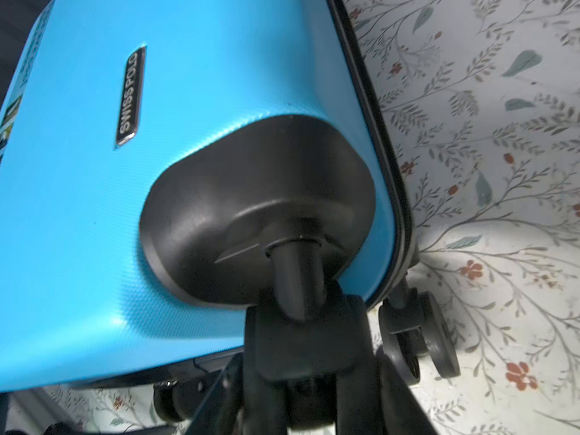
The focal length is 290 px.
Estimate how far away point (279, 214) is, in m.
0.077
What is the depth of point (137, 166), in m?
0.107
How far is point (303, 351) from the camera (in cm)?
7.0
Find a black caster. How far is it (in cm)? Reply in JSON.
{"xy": [411, 321], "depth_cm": 20.5}
